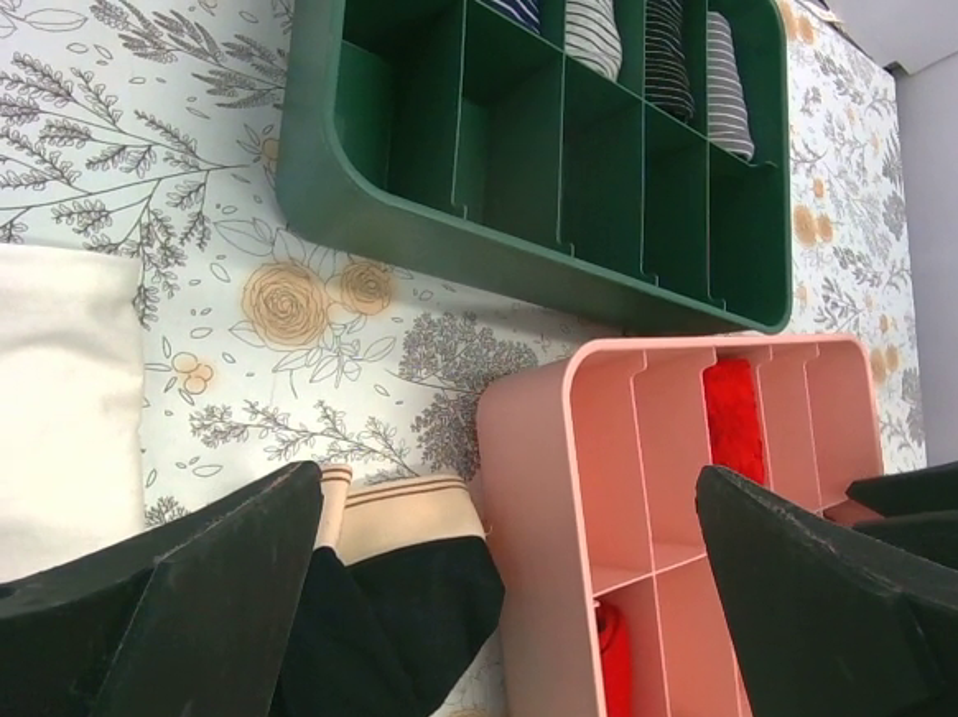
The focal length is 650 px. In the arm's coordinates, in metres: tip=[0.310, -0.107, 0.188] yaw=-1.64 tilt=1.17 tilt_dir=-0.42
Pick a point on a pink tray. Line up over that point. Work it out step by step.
Pink tray: pixel (595, 439)
Going straight down, the gripper lands at: (263, 491)
Gap right in the picture: about 0.159 m
Gap up in the picture: about 0.030 m
Picture right, in the arm's axes = (cos(yaw), sin(yaw)) = (cos(-1.64), sin(-1.64)) = (-0.069, -0.998)
Picture up, in the arm's axes = (-sin(yaw), cos(yaw)) = (0.998, -0.069)
Move = gap right * picture right + gap up * picture up = 0.159 * (-0.069, -0.998) + 0.030 * (0.998, -0.069) = (0.019, -0.161) m
New position = tip + move = (0.310, -0.107) + (0.019, -0.161) = (0.329, -0.268) m
Distance to move = sqrt(0.019^2 + (-0.161)^2) = 0.162 m
Lined up already (within 0.02 m)? 0.162 >= 0.02, so no
